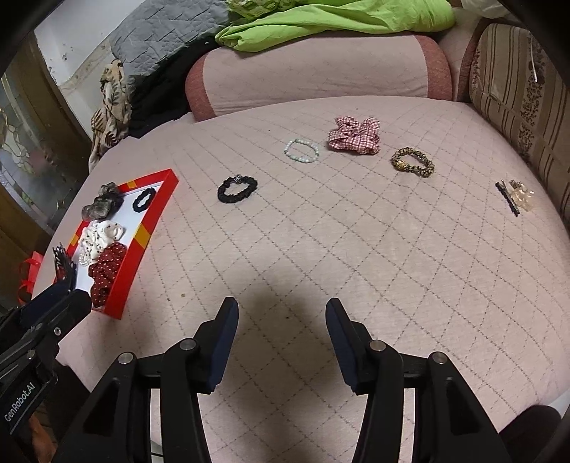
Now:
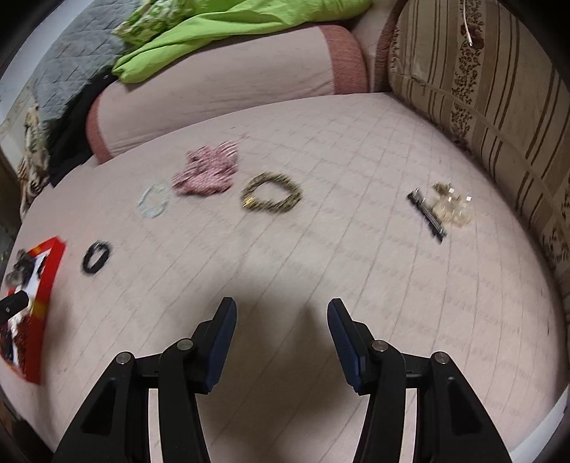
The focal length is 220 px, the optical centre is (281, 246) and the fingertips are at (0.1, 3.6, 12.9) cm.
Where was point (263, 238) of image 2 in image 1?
[416, 191]
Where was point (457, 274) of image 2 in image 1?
[527, 237]
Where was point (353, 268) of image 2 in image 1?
[474, 219]
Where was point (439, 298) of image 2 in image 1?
[519, 247]
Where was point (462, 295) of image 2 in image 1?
[531, 250]
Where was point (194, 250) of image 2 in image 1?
[361, 192]
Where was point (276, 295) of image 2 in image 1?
[434, 226]
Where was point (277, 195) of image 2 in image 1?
[419, 165]
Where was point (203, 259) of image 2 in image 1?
[371, 198]
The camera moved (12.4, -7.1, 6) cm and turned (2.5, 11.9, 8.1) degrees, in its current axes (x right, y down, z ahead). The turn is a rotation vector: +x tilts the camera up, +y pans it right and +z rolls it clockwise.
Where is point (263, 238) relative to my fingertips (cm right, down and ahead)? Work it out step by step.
Same point in image 1: (416, 191)
Lens distortion: too large to triangulate
Estimated depth ~ 20.4 cm
Right of the camera = (x - centre x) * depth / focal length = (263 - 281) * 20.4 / 220 = -1.7 cm
Down from the camera = (y - centre y) * depth / focal length = (238 - 246) * 20.4 / 220 = -0.7 cm
Offset = (right, down, depth) - fingertips = (-1.7, -0.7, 20.4) - (0.1, 3.6, 12.9) = (-1.8, -4.3, 7.5) cm
Between the fingers? no
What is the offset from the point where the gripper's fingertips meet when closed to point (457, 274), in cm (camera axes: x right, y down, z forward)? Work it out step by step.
Same point in image 1: (527, 237)
Lens distortion: too large to triangulate
Estimated depth ~ 14.6 cm
Right of the camera ~ 15.4 cm
Down from the camera ~ 2.5 cm
Offset = (right, down, depth) - fingertips = (15.4, 2.5, 14.6) - (0.1, 3.6, 12.9) = (15.3, -1.1, 1.7) cm
Between the fingers? no
